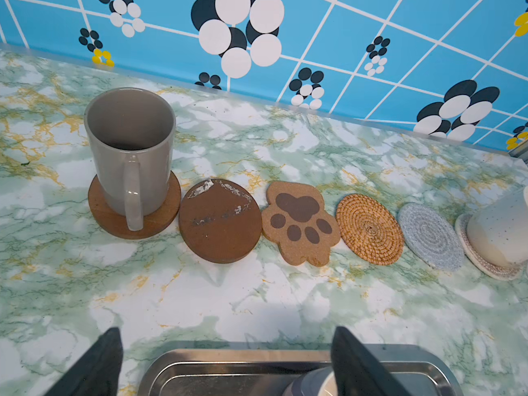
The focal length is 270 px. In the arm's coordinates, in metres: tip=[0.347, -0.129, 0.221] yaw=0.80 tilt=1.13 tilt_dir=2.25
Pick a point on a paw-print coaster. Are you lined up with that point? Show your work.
Paw-print coaster: at (299, 226)
Going straight down, the gripper lands at: (169, 382)
Gap right in the picture: about 0.157 m
Gap up in the picture: about 0.167 m
Picture right, in the arm's axes = (cos(yaw), sin(yaw)) = (cos(0.80), sin(0.80)) = (0.697, 0.717)
Picture up, in the arm's axes = (-sin(yaw), cos(yaw)) = (-0.717, 0.697)
Move = gap right * picture right + gap up * picture up = 0.157 * (0.697, 0.717) + 0.167 * (-0.717, 0.697) = (-0.010, 0.229) m
New position = tip + move = (0.347, -0.129) + (-0.010, 0.229) = (0.337, 0.100) m
Length of the move = sqrt((-0.010)^2 + 0.229^2) = 0.229 m
Lined up (within 0.02 m)? 0.229 >= 0.02, so no
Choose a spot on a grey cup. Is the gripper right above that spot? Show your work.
Grey cup: at (128, 116)
Going straight down, the gripper lands at: (169, 382)
Gap right in the picture: about -0.076 m
Gap up in the picture: about 0.212 m
Picture right, in the arm's axes = (cos(yaw), sin(yaw)) = (cos(0.80), sin(0.80)) = (0.697, 0.717)
Picture up, in the arm's axes = (-sin(yaw), cos(yaw)) = (-0.717, 0.697)
Move = gap right * picture right + gap up * picture up = -0.076 * (0.697, 0.717) + 0.212 * (-0.717, 0.697) = (-0.205, 0.093) m
New position = tip + move = (0.347, -0.129) + (-0.205, 0.093) = (0.142, -0.036) m
Length of the move = sqrt((-0.205)^2 + 0.093^2) = 0.225 m
Lined up (within 0.02 m)? 0.225 >= 0.02, so no
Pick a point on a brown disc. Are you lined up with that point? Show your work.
Brown disc: at (220, 221)
Going straight down, the gripper lands at: (169, 382)
Gap right in the picture: about 0.046 m
Gap up in the picture: about 0.159 m
Picture right, in the arm's axes = (cos(yaw), sin(yaw)) = (cos(0.80), sin(0.80)) = (0.697, 0.717)
Picture up, in the arm's axes = (-sin(yaw), cos(yaw)) = (-0.717, 0.697)
Move = gap right * picture right + gap up * picture up = 0.046 * (0.697, 0.717) + 0.159 * (-0.717, 0.697) = (-0.082, 0.144) m
New position = tip + move = (0.347, -0.129) + (-0.082, 0.144) = (0.265, 0.015) m
Length of the move = sqrt((-0.082)^2 + 0.144^2) = 0.166 m
Lined up (within 0.02 m)? 0.166 >= 0.02, so no
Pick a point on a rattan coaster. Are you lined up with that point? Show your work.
Rattan coaster: at (372, 235)
Going straight down, the gripper lands at: (169, 382)
Gap right in the picture: about 0.273 m
Gap up in the picture: about 0.168 m
Picture right, in the arm's axes = (cos(yaw), sin(yaw)) = (cos(0.80), sin(0.80)) = (0.697, 0.717)
Picture up, in the arm's axes = (-sin(yaw), cos(yaw)) = (-0.717, 0.697)
Move = gap right * picture right + gap up * picture up = 0.273 * (0.697, 0.717) + 0.168 * (-0.717, 0.697) = (0.070, 0.313) m
New position = tip + move = (0.347, -0.129) + (0.070, 0.313) = (0.417, 0.184) m
Length of the move = sqrt(0.070^2 + 0.313^2) = 0.321 m
Lined up (within 0.02 m)? 0.321 >= 0.02, so no
